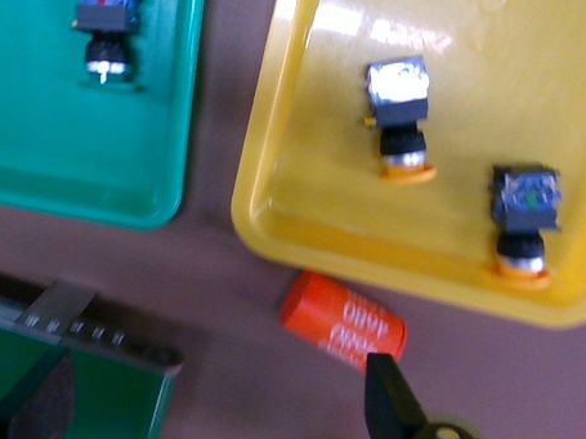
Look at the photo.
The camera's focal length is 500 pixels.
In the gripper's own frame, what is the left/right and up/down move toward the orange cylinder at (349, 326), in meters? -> right: 0.077 / down: 0.060
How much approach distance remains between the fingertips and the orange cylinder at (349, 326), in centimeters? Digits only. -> 17.6
